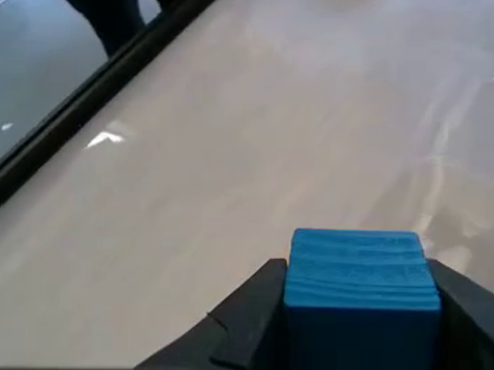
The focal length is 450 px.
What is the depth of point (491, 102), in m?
0.30
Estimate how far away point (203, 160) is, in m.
0.32
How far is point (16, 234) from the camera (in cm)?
31.8
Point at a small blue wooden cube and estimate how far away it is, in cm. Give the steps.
Position in the image: (356, 313)
Opposite edges: (287, 323), (437, 328)
Size in pixels = √((437 − 287)² + (328 − 323)²) = 150 px
Actual size ≈ 2.8 cm
Distance from the camera = focal length × actual size ÷ size in pixels = 450 × 2.8 ÷ 150 = 8.4 cm
